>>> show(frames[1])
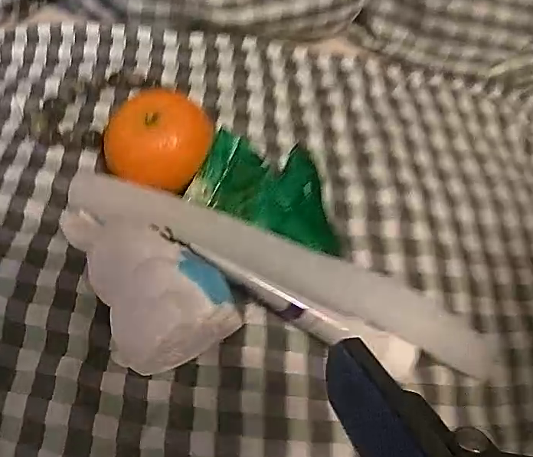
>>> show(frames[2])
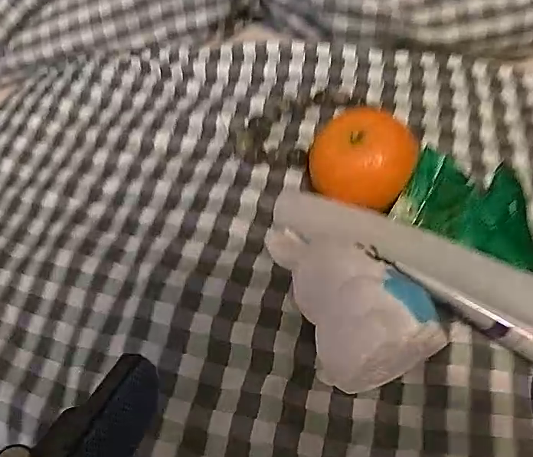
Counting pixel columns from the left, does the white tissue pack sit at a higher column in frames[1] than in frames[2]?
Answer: No.
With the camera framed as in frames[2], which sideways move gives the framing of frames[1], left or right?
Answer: Right.
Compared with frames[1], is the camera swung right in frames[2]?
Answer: No.
